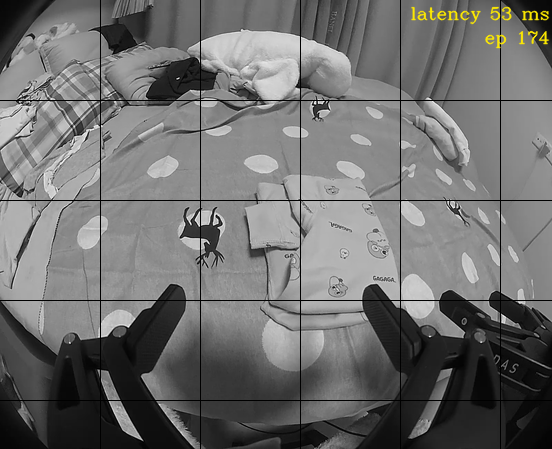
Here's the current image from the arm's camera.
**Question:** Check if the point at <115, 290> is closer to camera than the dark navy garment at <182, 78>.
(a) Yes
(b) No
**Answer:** (a) Yes

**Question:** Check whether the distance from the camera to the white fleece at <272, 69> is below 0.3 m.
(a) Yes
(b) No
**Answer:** (b) No

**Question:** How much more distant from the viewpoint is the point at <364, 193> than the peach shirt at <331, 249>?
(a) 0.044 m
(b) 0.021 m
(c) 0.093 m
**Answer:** (c) 0.093 m

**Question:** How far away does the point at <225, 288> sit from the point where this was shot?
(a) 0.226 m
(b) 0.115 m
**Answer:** (a) 0.226 m

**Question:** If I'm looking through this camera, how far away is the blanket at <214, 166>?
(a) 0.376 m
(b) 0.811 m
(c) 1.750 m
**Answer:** (a) 0.376 m

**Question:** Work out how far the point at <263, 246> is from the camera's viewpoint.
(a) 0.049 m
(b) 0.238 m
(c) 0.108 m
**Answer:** (b) 0.238 m

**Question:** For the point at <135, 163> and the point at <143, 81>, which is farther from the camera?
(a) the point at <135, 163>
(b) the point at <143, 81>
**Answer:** (b) the point at <143, 81>

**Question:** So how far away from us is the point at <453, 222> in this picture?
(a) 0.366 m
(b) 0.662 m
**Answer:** (a) 0.366 m

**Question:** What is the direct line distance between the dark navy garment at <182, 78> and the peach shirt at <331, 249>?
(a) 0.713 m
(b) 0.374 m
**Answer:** (a) 0.713 m

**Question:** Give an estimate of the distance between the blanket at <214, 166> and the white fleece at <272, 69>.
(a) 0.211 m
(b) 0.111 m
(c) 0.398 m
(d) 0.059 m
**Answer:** (c) 0.398 m

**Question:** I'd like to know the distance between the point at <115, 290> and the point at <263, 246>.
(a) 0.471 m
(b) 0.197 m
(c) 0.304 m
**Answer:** (b) 0.197 m

